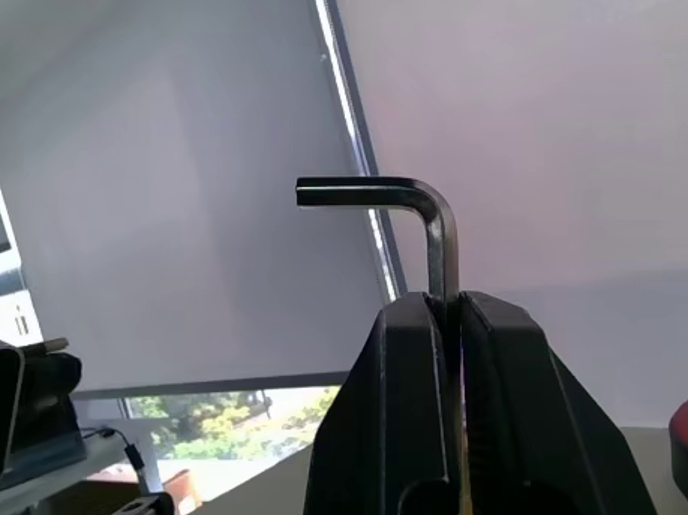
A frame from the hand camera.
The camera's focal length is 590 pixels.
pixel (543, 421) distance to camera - 6.3 cm
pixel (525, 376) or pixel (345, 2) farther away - Pixel (345, 2)
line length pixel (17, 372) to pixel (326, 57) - 81.1 cm
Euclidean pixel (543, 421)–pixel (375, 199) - 5.1 cm
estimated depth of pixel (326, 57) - 89.0 cm
